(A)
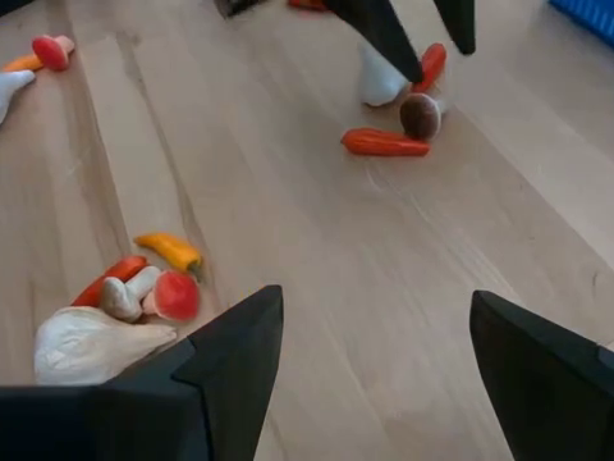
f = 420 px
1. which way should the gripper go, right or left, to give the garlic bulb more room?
right
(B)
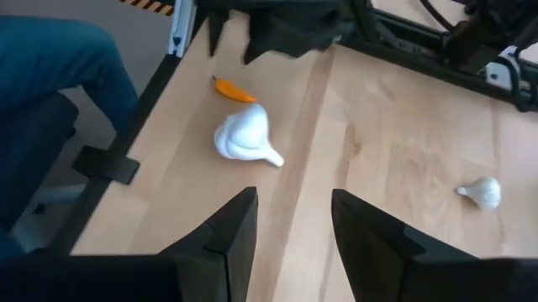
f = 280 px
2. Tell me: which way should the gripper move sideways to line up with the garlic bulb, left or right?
right
